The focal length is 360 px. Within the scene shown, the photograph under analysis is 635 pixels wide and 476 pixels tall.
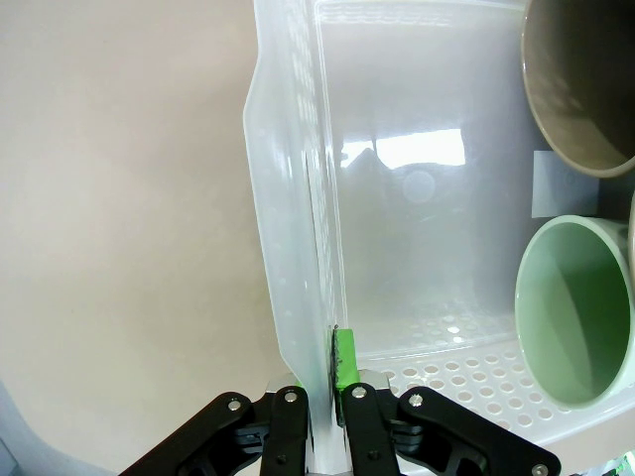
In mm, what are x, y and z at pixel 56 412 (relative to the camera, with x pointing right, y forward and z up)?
(-279, 281, -181)

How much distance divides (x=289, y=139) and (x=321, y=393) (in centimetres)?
7.6

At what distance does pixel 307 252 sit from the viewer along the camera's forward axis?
94 millimetres

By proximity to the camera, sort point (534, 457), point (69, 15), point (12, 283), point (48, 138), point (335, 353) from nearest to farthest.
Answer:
point (534, 457) → point (335, 353) → point (69, 15) → point (48, 138) → point (12, 283)

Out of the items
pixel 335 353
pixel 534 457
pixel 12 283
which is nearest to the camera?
pixel 534 457

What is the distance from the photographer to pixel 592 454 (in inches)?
9.22

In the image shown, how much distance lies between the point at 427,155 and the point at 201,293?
0.512ft

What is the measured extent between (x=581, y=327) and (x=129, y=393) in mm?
329

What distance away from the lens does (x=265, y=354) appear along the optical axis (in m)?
0.218

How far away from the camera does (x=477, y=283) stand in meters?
0.217

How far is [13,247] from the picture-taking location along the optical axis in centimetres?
21.8

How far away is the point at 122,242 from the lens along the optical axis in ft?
0.669

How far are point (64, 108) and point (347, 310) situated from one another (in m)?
0.225

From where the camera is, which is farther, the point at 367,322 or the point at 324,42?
the point at 367,322

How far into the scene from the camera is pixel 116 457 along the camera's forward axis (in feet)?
0.951

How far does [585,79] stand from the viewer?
147mm

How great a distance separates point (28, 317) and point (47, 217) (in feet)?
0.365

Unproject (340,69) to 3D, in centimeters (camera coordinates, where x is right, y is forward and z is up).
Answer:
(1.3, 18.0, 9.4)

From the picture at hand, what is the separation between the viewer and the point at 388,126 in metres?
0.191

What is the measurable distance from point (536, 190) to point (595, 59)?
3.73 inches

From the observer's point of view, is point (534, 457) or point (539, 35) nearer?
point (534, 457)

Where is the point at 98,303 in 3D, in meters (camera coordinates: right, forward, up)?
(-0.156, 0.222, -0.043)

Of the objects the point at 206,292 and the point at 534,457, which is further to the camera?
the point at 206,292
